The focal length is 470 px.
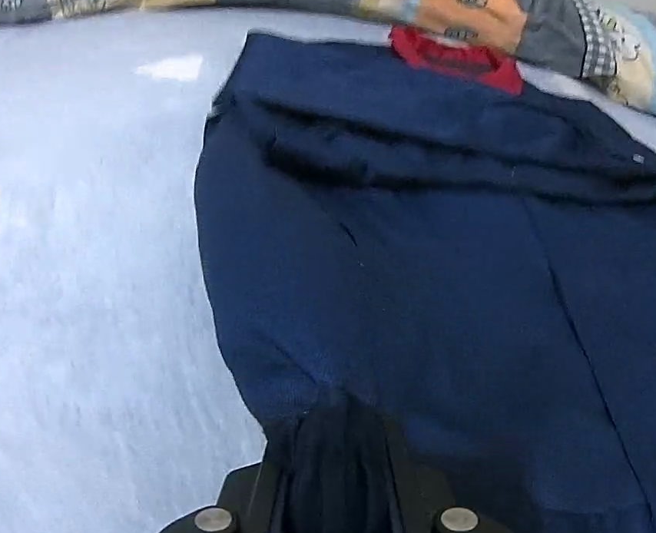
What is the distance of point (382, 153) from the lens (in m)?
0.329

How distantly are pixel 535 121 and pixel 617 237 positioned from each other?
0.523ft

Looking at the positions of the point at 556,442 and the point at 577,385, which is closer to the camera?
the point at 556,442

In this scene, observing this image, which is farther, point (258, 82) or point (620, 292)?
point (258, 82)

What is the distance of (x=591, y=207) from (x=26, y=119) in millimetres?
493

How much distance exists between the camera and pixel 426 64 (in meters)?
0.517

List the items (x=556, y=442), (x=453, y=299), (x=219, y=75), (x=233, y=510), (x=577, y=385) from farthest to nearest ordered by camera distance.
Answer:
(x=219, y=75)
(x=453, y=299)
(x=577, y=385)
(x=556, y=442)
(x=233, y=510)

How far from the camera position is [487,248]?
0.280 metres

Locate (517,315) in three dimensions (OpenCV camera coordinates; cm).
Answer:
(10.4, 2.5, 24.4)

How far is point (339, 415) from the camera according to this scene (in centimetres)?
11.2

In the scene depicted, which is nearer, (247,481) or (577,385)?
(247,481)

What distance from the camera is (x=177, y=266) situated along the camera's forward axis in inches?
9.80

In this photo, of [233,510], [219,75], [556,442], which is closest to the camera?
[233,510]

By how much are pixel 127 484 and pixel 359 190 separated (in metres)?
0.219

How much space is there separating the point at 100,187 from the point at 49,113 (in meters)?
0.149

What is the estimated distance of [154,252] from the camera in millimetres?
255

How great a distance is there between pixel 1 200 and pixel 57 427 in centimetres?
18.8

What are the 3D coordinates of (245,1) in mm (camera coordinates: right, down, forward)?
(-123, -397, 622)

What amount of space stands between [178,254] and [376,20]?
0.579 m

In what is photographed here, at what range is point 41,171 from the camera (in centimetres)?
30.0

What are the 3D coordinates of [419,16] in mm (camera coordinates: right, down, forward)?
(136, -386, 645)

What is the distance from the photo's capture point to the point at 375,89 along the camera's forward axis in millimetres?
409

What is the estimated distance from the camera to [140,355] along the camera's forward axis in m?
0.207
